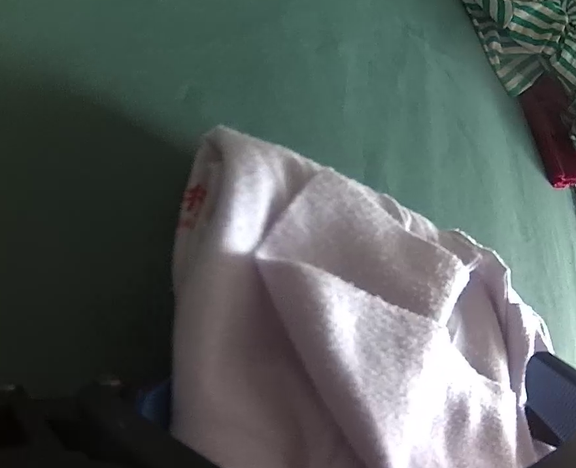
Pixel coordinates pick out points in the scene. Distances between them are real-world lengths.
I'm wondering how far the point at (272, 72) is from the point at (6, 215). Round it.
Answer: The point at (272, 72) lies at a distance from the point at (6, 215) of about 15 cm.
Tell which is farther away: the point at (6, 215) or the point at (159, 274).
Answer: Of the two, the point at (6, 215) and the point at (159, 274), the farther is the point at (159, 274).
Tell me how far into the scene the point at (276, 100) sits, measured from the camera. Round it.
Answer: The picture puts the point at (276, 100) at a depth of 23 cm.
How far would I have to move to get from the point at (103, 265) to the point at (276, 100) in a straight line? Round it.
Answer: The vector from the point at (103, 265) to the point at (276, 100) has a length of 12 cm.
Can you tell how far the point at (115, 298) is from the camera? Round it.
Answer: Along the camera's viewing axis, the point at (115, 298) is 15 cm out.
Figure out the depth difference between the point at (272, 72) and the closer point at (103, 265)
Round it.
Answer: With the point at (103, 265) set to zero depth, the point at (272, 72) sits at 9 cm.
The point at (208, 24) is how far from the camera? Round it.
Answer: The depth of the point at (208, 24) is 22 cm.
